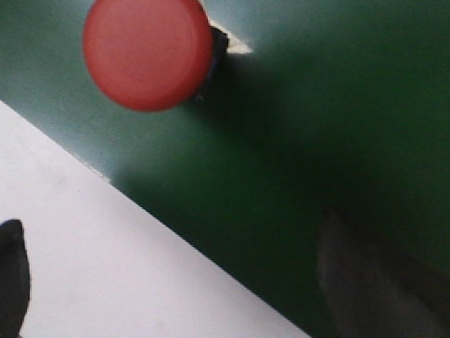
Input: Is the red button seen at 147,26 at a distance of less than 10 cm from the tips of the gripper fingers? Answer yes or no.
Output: Yes.
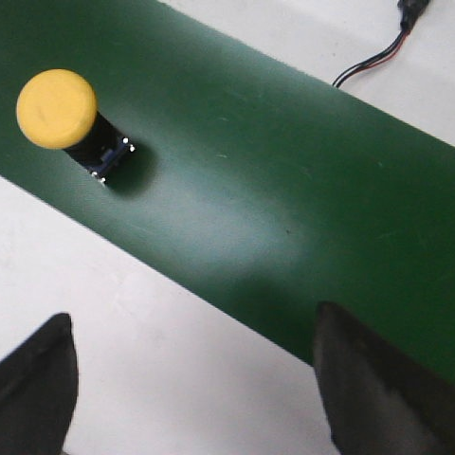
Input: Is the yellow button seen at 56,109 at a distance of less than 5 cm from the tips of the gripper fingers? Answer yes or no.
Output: No.
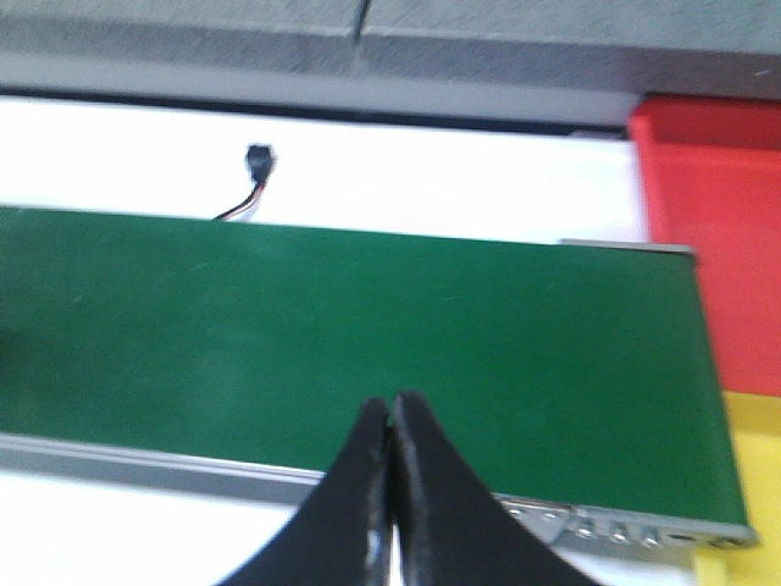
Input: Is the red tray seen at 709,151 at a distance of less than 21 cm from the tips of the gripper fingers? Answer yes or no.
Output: No.
